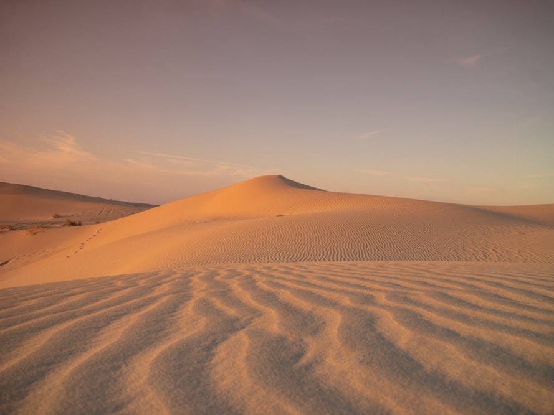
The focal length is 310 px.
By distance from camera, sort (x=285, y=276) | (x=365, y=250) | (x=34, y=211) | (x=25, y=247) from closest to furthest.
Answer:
(x=285, y=276), (x=365, y=250), (x=25, y=247), (x=34, y=211)

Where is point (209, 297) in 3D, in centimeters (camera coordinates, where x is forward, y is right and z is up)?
(306, -66, -89)

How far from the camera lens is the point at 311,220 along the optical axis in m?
13.5

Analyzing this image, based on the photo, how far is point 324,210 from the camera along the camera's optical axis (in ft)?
61.5

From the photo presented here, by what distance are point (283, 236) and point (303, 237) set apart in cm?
75

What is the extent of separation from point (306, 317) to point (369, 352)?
2.26 feet

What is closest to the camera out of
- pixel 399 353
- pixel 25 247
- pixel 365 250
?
pixel 399 353

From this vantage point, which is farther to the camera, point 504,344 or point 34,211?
point 34,211

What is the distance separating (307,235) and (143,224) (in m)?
14.5

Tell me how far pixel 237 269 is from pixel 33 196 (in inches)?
2074

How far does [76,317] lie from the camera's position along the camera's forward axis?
240cm

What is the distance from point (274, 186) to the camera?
105 ft

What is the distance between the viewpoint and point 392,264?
568 centimetres

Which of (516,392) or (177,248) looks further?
(177,248)

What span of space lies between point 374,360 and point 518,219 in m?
19.9

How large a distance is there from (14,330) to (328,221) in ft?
38.4

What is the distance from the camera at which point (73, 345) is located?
1.88 metres

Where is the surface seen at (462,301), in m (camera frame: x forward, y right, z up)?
(2.67, 1.58, -0.80)

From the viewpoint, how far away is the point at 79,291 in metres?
3.36

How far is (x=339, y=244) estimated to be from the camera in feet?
34.2

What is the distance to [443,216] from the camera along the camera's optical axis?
1512 centimetres

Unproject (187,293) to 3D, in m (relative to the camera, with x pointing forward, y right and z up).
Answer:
(3.29, -0.94, -0.91)

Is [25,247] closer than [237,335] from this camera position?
No
